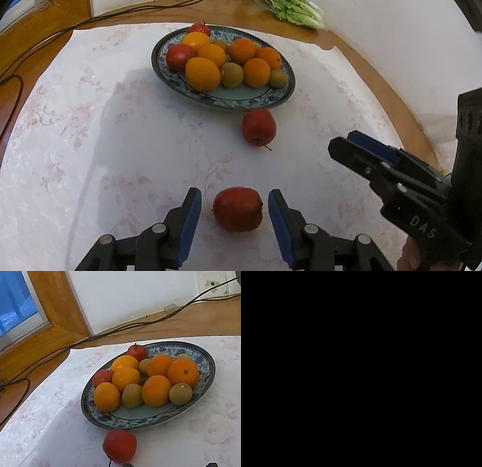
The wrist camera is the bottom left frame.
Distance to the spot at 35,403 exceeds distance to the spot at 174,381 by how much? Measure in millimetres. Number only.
153
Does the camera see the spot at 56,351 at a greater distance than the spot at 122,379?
Yep
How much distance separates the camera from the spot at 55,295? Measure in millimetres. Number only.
525
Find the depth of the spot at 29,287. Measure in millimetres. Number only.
562
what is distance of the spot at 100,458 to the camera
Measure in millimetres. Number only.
194
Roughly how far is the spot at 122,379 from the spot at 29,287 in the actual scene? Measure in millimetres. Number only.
517
